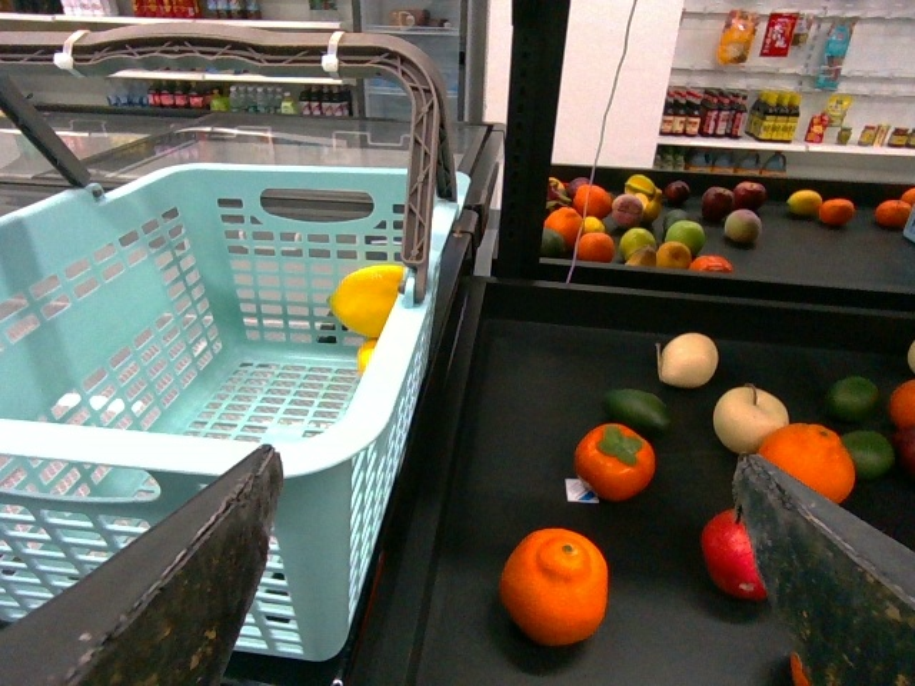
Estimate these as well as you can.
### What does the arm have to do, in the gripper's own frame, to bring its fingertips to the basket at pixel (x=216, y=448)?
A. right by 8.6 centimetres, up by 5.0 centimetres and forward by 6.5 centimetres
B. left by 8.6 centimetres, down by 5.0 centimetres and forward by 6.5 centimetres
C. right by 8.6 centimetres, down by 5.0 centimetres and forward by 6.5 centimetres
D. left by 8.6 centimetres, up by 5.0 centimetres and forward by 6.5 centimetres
B.

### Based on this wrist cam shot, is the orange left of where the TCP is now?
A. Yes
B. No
B.

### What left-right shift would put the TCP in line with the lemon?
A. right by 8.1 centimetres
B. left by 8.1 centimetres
B.

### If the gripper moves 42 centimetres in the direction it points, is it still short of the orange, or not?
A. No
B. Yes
A.

